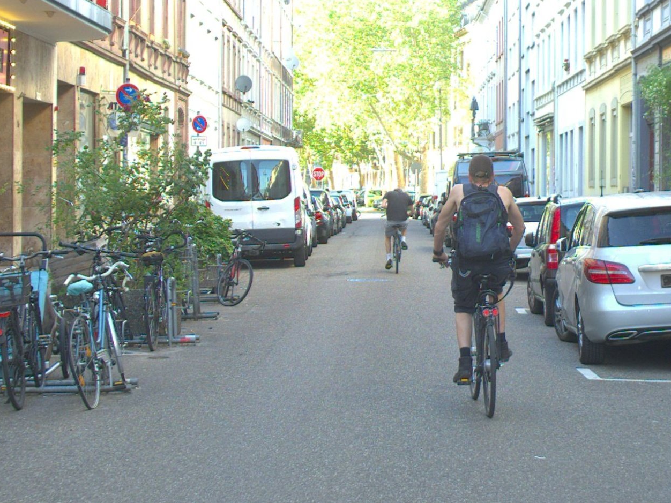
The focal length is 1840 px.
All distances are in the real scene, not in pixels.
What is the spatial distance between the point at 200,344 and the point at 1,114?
10425 millimetres

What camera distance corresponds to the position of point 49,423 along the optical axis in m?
12.5

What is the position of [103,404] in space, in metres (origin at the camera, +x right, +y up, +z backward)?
(-1.66, -1.09, -13.28)

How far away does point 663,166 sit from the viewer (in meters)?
41.3

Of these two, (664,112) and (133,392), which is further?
(664,112)

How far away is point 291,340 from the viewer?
1922cm

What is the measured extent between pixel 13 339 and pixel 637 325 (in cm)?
590

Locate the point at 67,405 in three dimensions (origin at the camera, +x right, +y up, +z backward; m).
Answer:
(-1.96, -1.12, -13.57)

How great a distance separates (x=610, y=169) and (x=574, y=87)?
1121 centimetres

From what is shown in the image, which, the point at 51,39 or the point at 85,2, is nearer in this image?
the point at 85,2

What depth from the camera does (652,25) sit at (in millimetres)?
41574

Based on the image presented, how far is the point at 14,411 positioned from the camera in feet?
43.0

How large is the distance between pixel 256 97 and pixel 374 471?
66005 millimetres

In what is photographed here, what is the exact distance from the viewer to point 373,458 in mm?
10389

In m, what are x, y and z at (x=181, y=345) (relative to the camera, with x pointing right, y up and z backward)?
(-1.55, -0.94, -18.58)

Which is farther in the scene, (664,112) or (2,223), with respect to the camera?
(664,112)

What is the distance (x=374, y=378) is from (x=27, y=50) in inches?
632

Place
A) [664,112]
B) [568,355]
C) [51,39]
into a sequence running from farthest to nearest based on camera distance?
1. [664,112]
2. [51,39]
3. [568,355]

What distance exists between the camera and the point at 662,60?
40184 millimetres

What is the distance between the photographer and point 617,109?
48590 millimetres

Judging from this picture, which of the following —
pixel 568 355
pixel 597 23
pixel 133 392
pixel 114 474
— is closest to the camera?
pixel 114 474

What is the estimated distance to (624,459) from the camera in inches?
426

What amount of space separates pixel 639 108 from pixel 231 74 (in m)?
24.7
